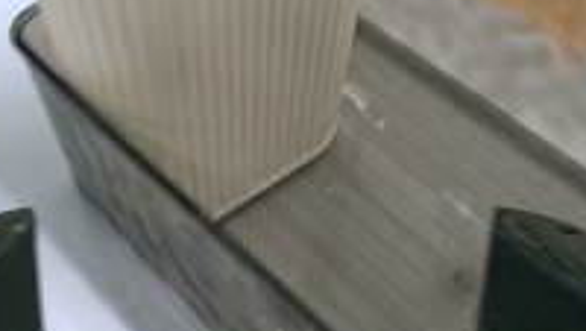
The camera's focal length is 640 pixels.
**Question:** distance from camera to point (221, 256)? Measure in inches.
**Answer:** 5.7 in.

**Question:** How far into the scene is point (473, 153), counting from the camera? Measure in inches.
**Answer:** 10.1 in.

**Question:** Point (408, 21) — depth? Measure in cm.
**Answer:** 28.2 cm.

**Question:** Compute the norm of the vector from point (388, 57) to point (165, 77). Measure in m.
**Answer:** 0.145 m.

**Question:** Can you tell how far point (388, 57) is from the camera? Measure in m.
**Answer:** 0.284 m.

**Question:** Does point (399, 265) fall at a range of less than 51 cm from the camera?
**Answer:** Yep.

